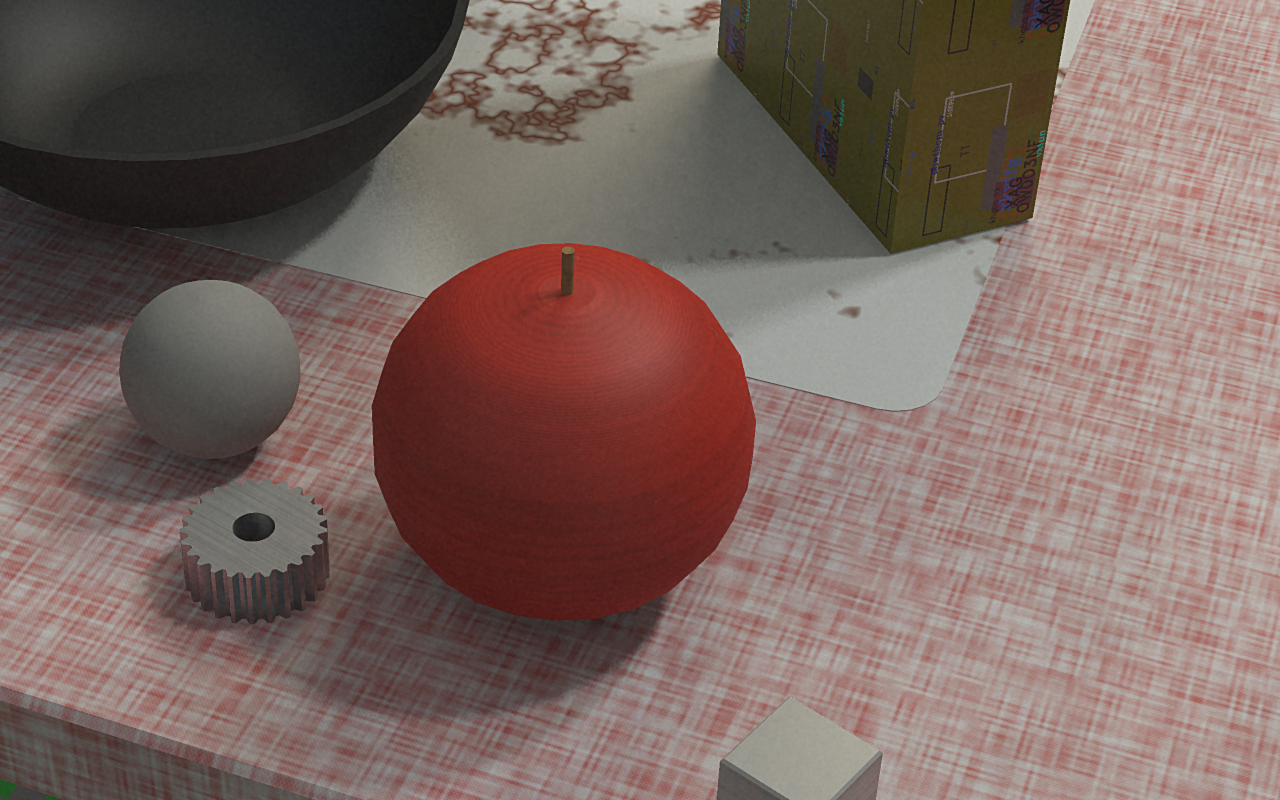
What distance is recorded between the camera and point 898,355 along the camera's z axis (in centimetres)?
59.8

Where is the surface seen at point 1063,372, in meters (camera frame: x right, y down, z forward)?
(0.102, -0.007, 0.596)

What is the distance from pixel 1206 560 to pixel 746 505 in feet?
0.335

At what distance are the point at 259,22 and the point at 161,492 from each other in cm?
18.0

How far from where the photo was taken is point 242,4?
684 mm

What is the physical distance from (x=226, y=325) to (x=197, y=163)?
0.052 m

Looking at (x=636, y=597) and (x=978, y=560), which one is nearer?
(x=636, y=597)

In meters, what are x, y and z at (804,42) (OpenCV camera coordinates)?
(0.043, -0.093, 0.644)

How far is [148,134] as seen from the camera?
25.59 inches

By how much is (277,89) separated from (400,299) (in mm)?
93

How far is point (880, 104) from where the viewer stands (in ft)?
2.012

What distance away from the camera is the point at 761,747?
1.544 feet

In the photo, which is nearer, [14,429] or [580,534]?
[580,534]

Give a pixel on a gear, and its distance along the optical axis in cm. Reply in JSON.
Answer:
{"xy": [255, 551], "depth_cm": 51.8}

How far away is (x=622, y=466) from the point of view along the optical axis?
1.573ft

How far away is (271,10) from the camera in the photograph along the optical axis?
0.682m

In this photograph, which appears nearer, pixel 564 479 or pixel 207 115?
pixel 564 479

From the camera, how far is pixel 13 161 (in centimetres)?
57.6
